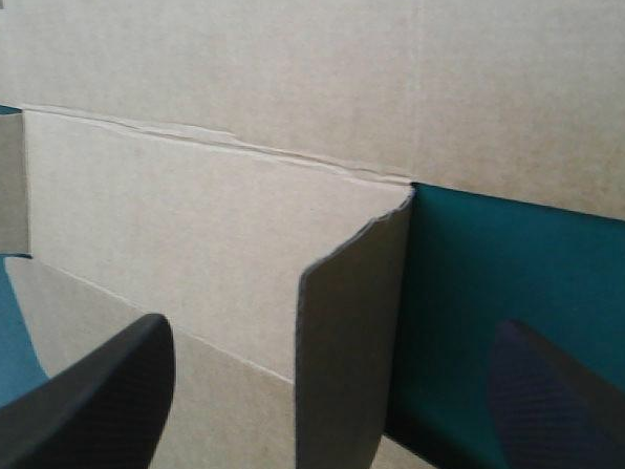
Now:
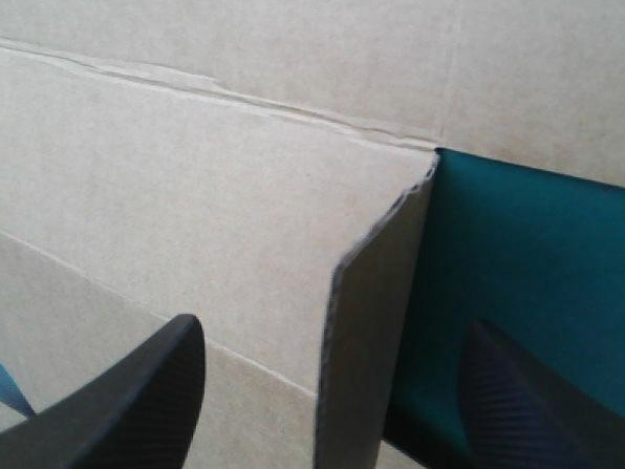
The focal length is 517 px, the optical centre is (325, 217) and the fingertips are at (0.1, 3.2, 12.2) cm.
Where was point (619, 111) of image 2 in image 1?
[546, 147]
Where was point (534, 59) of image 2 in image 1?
[477, 109]
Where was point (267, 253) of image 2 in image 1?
[282, 277]
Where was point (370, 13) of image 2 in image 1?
[351, 78]
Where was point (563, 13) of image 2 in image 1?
[495, 73]
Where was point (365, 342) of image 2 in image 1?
[344, 338]
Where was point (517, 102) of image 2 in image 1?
[469, 143]
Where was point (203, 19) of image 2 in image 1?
[223, 87]
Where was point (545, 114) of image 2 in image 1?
[491, 153]
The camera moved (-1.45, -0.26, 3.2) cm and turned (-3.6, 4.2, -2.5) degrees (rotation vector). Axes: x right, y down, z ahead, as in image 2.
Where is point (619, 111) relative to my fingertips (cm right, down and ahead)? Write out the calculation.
In image 1: (546, 147)
Lens distortion: small
Corrected for the turn = (546, 147) rotated by (3.6, -4.2, 2.5) degrees = (508, 125)
Disparity in x = 508 - 619 = -111 px
Pixels from centre = 508 - 325 = 183 px
Depth = (focal length × move right - pixels from centre × move ahead) / disparity = (517 × (-1.45) - 183 × 3.2) / (-111) = (-749.65 - 585.6) / (-111) = -1335.25 / (-111) = 12.0 cm
Right of the camera = (x - centre x) × depth / focal length = (619 - 325) × 12.0 / 517 = 6.8 cm
Down from the camera = (y - centre y) × depth / focal length = (111 - 217) × 12.0 / 517 = -2.5 cm
From the fingertips = (right, down, depth) - fingertips = (6.8, -2.5, 12.0) - (0.1, 3.2, 12.2) = (6.7, -5.7, -0.2) cm
Between the fingers? no
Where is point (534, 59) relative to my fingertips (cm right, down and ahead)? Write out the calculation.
In image 1: (477, 109)
Lens distortion: small
Corrected for the turn = (477, 109) rotated by (3.6, -4.2, 2.5) degrees = (444, 83)
Disparity in x = 444 - 534 = -90 px
Pixels from centre = 444 - 325 = 119 px
Depth = (focal length × move right - pixels from centre × move ahead) / disparity = (517 × (-1.45) - 119 × 3.2) / (-90) = (-749.65 - 380.8) / (-90) = -1130.45 / (-90) = 12.6 cm
Right of the camera = (x - centre x) × depth / focal length = (534 - 325) × 12.6 / 517 = 5.1 cm
Down from the camera = (y - centre y) × depth / focal length = (59 - 217) × 12.6 / 517 = -3.9 cm
From the fingertips = (right, down, depth) - fingertips = (5.1, -3.9, 12.6) - (0.1, 3.2, 12.2) = (5.0, -7.1, 0.4) cm
Between the fingers? no
